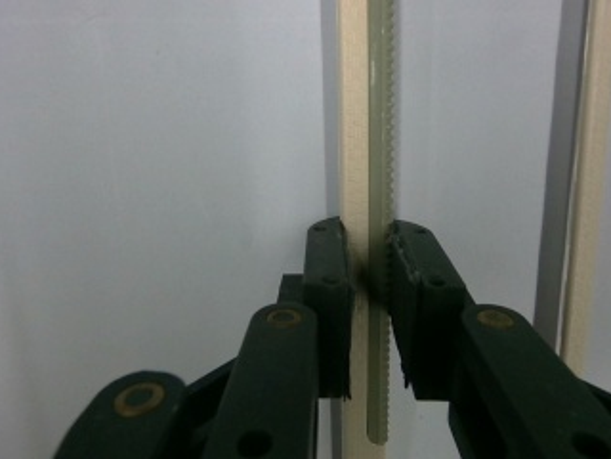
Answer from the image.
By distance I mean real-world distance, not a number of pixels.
| distance from the spot at pixel (384, 387) to the spot at pixel (344, 69) | 7.1 cm |
| measured depth of the spot at pixel (384, 387) | 9.6 cm |
| depth at the spot at pixel (201, 366) | 11.2 cm |
| the spot at pixel (590, 259) range from camera | 9.1 cm |
